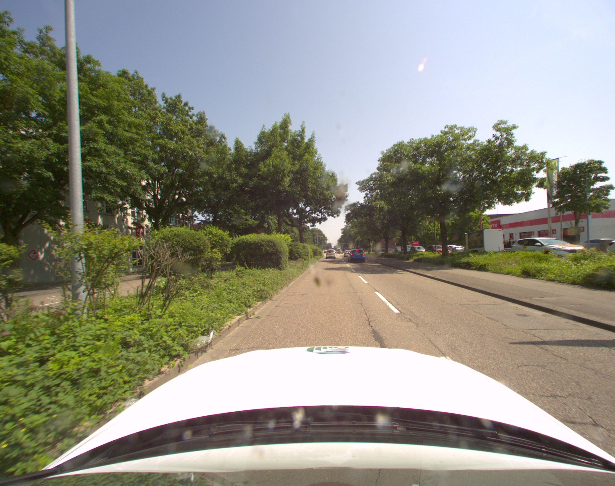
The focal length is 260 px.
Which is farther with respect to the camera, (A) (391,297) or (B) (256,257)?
(B) (256,257)

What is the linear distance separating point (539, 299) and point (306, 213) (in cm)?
2690

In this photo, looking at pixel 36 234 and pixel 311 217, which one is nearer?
pixel 36 234

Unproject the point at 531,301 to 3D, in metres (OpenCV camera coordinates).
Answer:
(5.89, 1.52, 6.38)

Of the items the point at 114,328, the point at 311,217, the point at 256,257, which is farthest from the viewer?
the point at 311,217

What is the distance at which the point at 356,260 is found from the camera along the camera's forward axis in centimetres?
2921

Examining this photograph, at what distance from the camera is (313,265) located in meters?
25.6

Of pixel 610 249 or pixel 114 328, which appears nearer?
pixel 114 328

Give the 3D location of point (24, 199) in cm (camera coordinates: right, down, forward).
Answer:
(-1495, -224, 1483)

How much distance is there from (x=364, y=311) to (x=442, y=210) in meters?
18.8

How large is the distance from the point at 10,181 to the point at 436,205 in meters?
25.9

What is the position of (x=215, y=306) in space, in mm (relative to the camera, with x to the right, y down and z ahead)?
(-1880, 1293, 5442)

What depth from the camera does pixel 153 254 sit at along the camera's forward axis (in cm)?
449

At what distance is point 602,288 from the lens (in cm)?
712

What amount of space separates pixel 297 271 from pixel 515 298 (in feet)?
35.9

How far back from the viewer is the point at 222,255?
1114 cm

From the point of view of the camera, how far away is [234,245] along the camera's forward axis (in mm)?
13430

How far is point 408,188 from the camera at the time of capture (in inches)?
741

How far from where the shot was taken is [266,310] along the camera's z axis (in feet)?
21.9

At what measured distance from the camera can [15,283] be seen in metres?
4.46

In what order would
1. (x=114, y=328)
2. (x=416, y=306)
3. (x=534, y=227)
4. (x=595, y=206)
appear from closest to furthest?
(x=114, y=328)
(x=416, y=306)
(x=595, y=206)
(x=534, y=227)

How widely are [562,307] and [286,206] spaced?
15873 millimetres

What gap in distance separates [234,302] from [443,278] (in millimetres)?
9815
